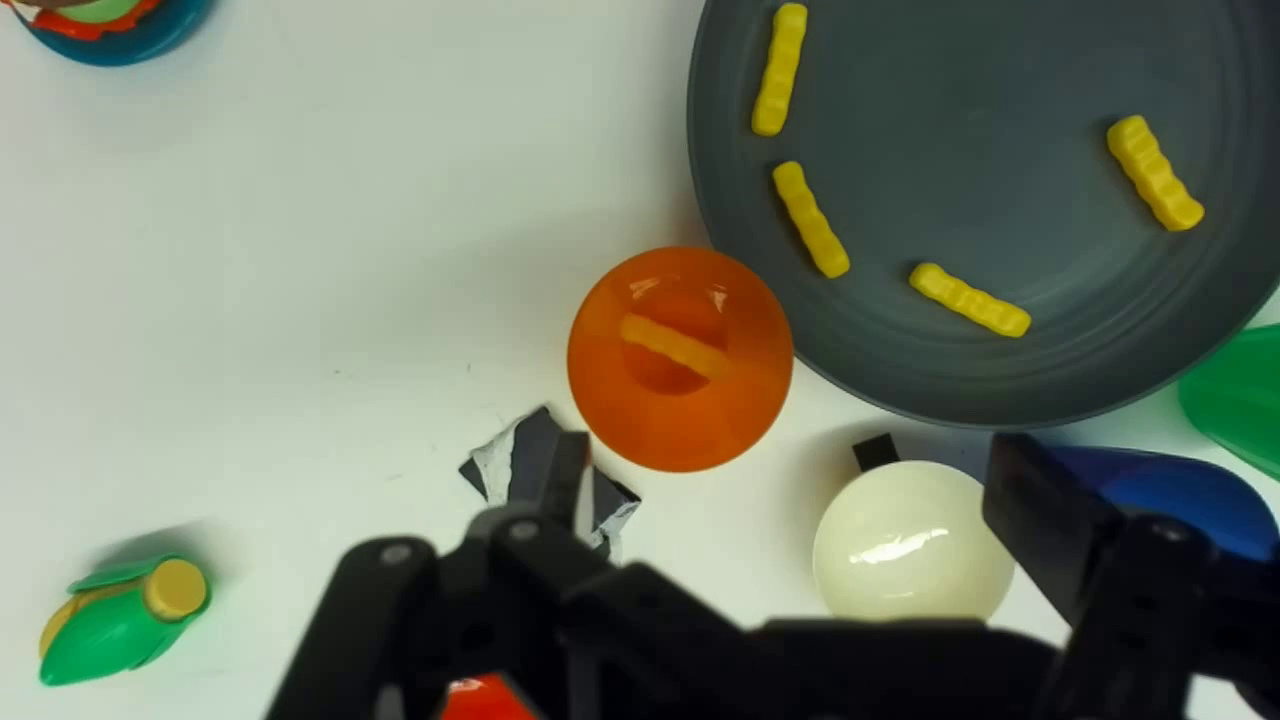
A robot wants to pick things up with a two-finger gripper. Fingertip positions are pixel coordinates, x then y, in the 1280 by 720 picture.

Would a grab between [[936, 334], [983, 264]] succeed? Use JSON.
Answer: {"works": true}

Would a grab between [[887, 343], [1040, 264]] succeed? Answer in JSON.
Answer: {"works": false, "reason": "slips"}

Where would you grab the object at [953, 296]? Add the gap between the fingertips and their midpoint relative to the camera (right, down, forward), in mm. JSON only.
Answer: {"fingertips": [[945, 337], [983, 266]], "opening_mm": 34, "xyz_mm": [139, -26, 320]}

